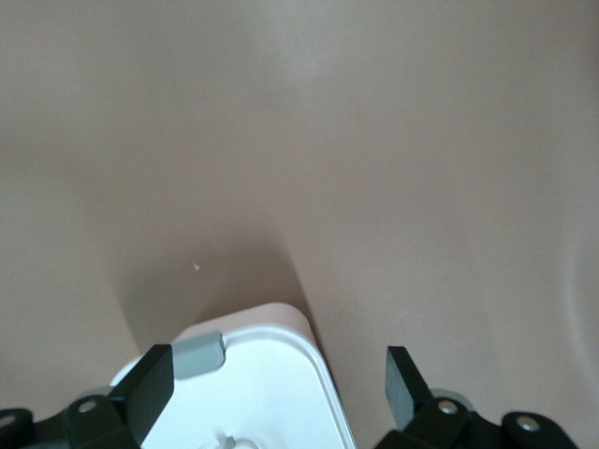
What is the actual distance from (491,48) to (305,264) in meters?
0.354

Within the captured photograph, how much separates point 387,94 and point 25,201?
1.648 feet

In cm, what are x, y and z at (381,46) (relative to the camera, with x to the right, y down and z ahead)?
(9.7, -22.3, 44.1)

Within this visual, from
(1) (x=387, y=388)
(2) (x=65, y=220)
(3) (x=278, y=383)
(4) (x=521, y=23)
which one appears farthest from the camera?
(2) (x=65, y=220)

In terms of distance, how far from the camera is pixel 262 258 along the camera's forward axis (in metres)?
0.491

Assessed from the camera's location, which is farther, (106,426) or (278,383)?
(278,383)

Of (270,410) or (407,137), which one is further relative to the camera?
(407,137)

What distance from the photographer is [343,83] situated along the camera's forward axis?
0.450 meters

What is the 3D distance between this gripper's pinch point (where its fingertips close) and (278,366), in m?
0.197

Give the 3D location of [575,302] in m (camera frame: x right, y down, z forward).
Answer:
(0.367, 0.100, 0.483)

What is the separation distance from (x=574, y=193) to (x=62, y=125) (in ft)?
2.198

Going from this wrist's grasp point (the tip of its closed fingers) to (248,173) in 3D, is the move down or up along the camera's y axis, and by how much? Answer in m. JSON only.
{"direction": "up", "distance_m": 0.134}

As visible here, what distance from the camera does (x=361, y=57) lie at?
44.4 centimetres

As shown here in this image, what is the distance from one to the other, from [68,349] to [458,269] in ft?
1.852

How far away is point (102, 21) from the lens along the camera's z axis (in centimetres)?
44.9

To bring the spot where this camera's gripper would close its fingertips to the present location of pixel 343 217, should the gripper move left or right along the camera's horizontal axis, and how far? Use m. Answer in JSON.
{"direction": "right", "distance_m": 0.065}

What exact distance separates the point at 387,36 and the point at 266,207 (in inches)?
10.18

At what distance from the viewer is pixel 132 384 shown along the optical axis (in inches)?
4.64

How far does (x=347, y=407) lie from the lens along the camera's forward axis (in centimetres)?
52.2

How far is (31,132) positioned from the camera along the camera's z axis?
1.561 ft

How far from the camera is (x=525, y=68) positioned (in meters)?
0.438

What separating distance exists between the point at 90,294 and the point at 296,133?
1.199ft

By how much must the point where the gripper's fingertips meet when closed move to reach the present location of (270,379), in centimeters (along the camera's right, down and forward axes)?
(-2.1, 8.4, 18.7)

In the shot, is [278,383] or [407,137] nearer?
[278,383]

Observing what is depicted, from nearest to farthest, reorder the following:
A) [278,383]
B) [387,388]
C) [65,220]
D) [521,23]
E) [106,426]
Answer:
[106,426] < [387,388] < [278,383] < [521,23] < [65,220]

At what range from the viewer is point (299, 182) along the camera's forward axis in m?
0.472

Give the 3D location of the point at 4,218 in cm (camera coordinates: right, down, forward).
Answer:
(-41.2, -1.4, 49.7)
